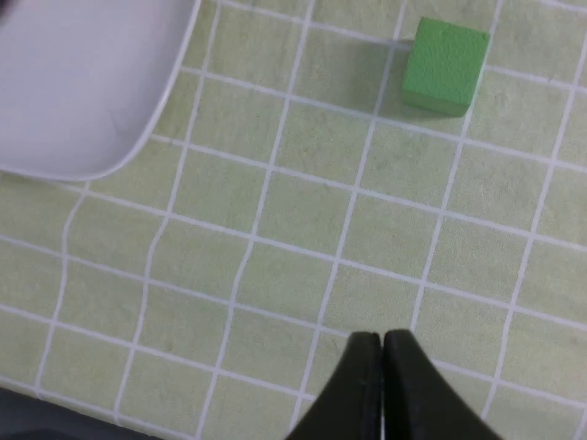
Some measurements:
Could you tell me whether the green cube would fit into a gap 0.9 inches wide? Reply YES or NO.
NO.
